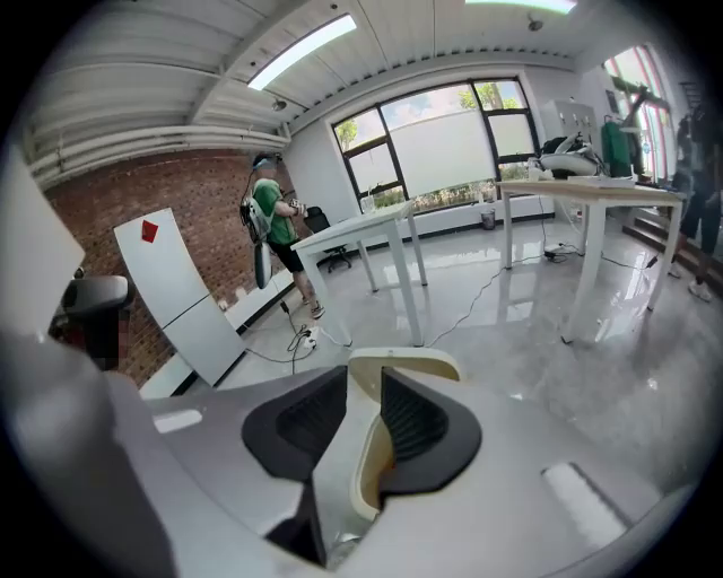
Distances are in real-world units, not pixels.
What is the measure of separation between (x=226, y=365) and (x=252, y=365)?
33.6 cm

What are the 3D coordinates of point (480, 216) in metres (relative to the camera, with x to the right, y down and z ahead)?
(1.866, -1.108, 2.381)

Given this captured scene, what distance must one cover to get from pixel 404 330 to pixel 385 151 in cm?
300.8

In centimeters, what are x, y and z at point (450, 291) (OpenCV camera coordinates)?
(68.3, 6.7, 131.2)

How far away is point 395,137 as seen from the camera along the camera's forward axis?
2.375 m

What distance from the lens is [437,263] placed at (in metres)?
1.852

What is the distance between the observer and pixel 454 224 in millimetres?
2612

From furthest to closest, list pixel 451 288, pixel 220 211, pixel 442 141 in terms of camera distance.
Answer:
pixel 442 141, pixel 220 211, pixel 451 288

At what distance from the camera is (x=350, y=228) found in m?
0.702

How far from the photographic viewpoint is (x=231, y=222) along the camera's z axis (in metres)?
1.865

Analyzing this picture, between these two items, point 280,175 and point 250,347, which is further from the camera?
point 280,175

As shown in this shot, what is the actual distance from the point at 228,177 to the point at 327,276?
6.925ft

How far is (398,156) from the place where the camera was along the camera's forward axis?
254.1 centimetres

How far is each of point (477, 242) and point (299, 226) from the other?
3.001 m

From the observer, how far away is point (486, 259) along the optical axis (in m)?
1.561

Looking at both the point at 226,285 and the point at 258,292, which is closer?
the point at 226,285

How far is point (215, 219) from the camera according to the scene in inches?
65.28
